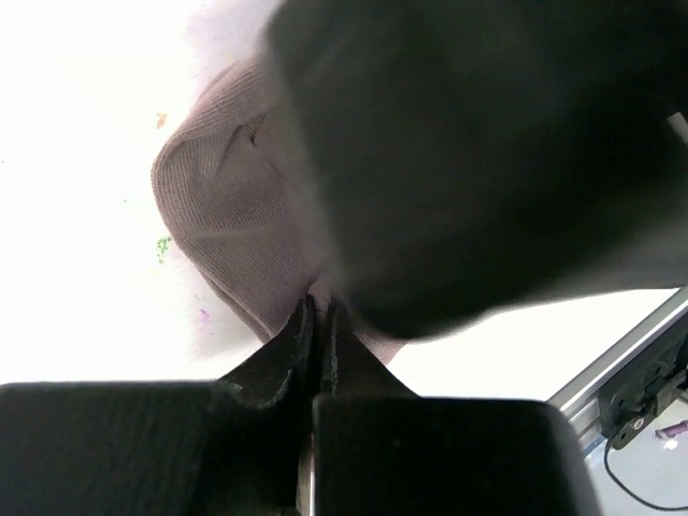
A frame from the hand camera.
Prompt: Compute the distance from the fingertips to the taupe sock. Answer in meters.
Response: 0.050 m

